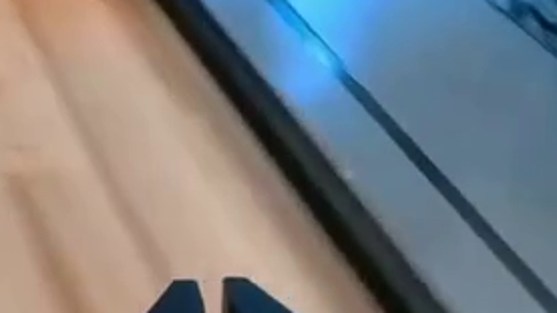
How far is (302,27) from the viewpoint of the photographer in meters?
2.434

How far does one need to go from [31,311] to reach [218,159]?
0.452ft

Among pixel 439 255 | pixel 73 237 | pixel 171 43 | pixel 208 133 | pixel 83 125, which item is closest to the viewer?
pixel 73 237

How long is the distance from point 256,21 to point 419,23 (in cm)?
74.3

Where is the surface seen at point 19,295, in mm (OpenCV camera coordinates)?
(-102, 55, 242)

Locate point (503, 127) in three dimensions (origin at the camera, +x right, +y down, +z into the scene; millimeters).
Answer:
(736, -92, 2394)

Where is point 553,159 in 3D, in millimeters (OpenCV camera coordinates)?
(880, 16, 2352)

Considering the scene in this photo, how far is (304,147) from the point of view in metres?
0.355

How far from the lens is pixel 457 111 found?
93.23 inches

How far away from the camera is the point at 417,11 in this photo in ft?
9.368

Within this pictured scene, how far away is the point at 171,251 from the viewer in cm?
28.9

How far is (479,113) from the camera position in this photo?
240.5 cm

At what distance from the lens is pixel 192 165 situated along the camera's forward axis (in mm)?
336

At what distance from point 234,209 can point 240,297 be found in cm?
23.0

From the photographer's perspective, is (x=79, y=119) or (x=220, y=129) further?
(x=220, y=129)

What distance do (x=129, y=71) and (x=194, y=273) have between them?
145 mm

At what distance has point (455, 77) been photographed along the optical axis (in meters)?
2.545

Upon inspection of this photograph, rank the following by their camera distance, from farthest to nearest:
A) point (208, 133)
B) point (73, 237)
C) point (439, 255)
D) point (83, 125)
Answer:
point (439, 255) > point (208, 133) > point (83, 125) > point (73, 237)

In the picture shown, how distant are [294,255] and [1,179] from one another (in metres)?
0.142

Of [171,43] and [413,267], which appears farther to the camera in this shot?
[171,43]

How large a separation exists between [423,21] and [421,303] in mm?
2613

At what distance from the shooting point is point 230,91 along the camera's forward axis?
387 millimetres
